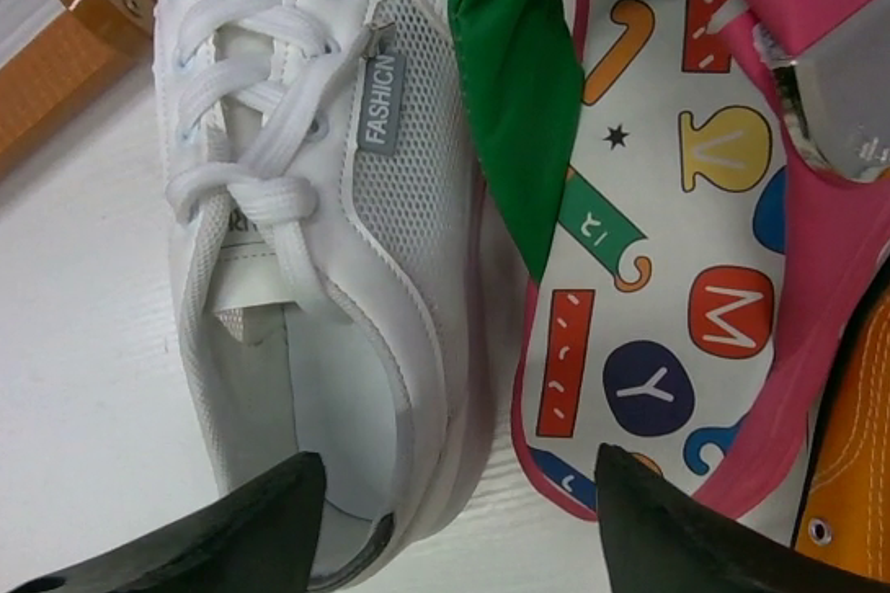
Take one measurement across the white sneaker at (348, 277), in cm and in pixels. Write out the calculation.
Actual size ≈ 8.0 cm
Opposite edges: (175, 293), (478, 266)
Apparent size = √((478 - 175)² + (293 - 266)²) = 304 px
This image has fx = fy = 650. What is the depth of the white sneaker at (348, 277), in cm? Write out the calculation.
Distance = focal length × actual size / apparent size = 650 × 8.0 / 304 = 17.1 cm
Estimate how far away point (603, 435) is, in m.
0.180
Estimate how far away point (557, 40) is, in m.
0.154
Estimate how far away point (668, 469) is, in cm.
17.4
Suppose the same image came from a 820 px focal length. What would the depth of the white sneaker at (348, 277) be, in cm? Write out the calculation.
Distance = focal length × actual size / apparent size = 820 × 8.0 / 304 = 21.6 cm
